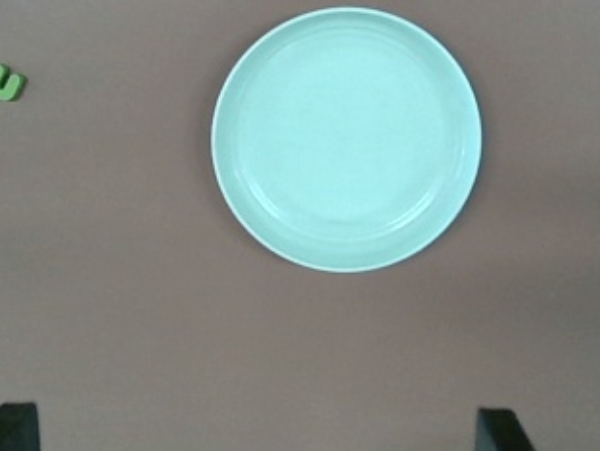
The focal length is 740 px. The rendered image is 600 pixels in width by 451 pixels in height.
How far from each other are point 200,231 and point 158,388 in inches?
5.69

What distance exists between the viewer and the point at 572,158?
56.3 cm

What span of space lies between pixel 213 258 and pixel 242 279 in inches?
1.13

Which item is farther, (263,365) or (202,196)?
(263,365)

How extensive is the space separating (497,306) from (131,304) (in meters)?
0.297

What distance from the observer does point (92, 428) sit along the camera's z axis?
0.654 metres

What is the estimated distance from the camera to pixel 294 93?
0.553 m

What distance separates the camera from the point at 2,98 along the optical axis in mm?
562

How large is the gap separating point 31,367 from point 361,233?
0.987 feet

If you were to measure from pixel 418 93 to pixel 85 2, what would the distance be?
25.8cm

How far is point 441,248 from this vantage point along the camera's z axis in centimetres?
59.0

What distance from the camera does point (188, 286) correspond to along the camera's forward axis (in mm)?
610

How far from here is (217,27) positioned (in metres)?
0.545

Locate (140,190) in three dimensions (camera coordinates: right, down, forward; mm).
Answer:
(-125, -28, 587)

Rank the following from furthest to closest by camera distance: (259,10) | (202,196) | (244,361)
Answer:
(244,361) > (202,196) > (259,10)

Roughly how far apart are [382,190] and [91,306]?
0.256 metres

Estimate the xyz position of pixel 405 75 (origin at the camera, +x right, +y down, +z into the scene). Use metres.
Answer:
(0.078, -0.111, 0.543)

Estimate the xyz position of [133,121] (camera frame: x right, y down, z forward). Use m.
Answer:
(-0.129, -0.080, 0.571)

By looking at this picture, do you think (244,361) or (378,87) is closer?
(378,87)

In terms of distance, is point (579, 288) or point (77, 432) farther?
point (77, 432)

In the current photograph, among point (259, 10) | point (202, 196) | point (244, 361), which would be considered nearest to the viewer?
point (259, 10)

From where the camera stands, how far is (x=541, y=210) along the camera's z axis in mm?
576

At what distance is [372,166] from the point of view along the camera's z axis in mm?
568
